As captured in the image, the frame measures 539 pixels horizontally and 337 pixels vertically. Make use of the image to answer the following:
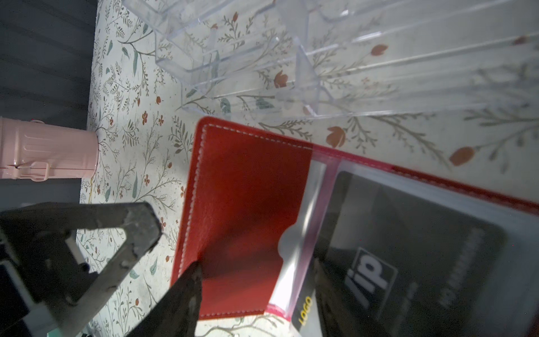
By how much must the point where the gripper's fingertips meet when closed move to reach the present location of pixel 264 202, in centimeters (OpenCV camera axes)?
(0.1, -3.3, 0.1)

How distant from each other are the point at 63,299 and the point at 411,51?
0.640 feet

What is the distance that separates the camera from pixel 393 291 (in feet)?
0.252

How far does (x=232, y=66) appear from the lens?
0.160 meters

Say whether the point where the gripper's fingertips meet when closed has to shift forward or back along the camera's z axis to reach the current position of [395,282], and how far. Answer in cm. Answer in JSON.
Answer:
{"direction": "back", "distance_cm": 1.8}

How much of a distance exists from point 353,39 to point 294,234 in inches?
4.19

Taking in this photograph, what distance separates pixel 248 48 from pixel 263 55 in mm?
18

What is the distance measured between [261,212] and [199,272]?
38 millimetres

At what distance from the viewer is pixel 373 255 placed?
82 millimetres

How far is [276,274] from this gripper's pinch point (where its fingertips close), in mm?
18

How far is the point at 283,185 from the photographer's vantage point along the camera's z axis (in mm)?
98

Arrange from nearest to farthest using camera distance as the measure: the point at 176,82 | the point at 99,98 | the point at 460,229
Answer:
1. the point at 460,229
2. the point at 176,82
3. the point at 99,98

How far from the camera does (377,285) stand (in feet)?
0.263

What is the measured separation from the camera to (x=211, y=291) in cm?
9.4

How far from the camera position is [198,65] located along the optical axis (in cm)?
18.7

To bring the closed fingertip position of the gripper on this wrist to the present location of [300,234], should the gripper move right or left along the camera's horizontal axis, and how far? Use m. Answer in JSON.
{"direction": "right", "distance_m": 0.021}

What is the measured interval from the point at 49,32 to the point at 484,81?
666 mm

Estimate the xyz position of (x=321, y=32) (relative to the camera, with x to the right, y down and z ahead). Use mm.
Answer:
(37, -76, 115)

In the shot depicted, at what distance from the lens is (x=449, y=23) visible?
83mm

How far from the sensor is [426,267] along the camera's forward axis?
2.82 inches

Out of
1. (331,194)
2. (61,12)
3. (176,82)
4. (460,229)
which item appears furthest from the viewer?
(61,12)

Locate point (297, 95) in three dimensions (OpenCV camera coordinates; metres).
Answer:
(0.023, -0.043, 0.124)

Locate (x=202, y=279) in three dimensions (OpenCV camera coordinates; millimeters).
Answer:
(-28, 50, 89)

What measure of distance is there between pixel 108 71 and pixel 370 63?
17.16 inches

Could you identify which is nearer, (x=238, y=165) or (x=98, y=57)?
(x=238, y=165)

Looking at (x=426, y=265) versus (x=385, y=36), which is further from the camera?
(x=385, y=36)
